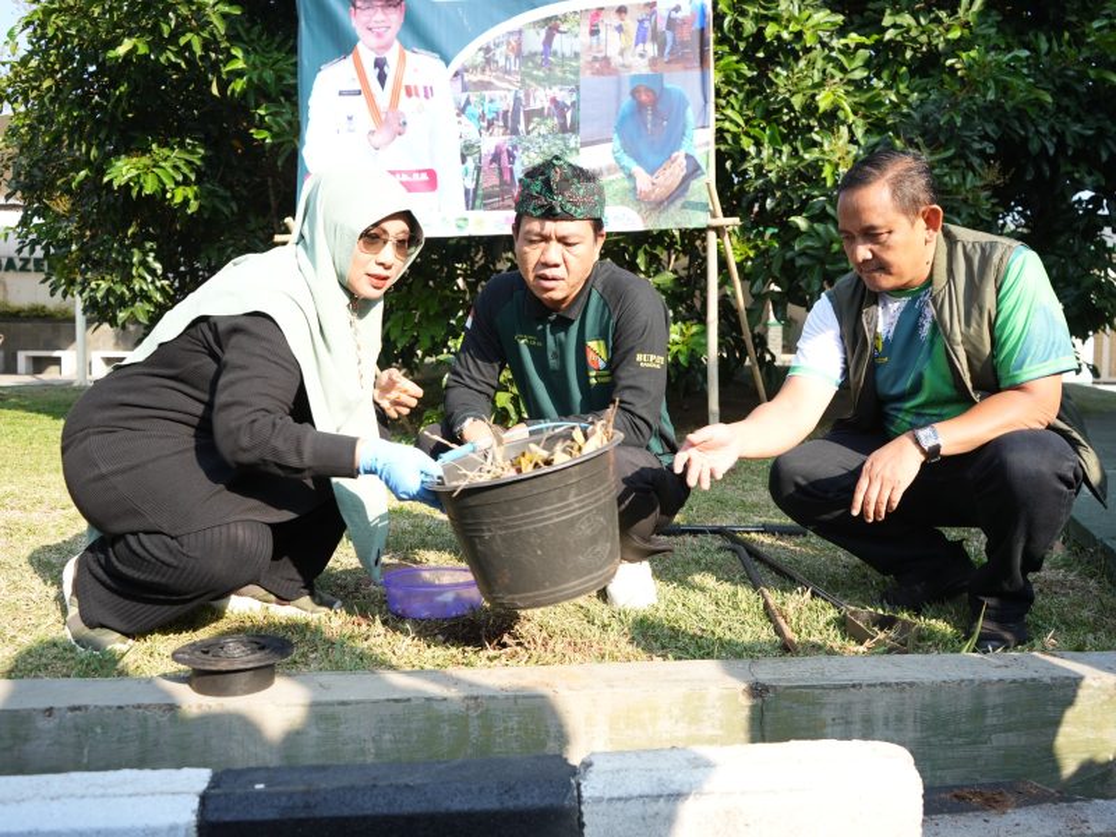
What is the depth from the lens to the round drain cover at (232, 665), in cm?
279.1
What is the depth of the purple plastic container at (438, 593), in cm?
371.9
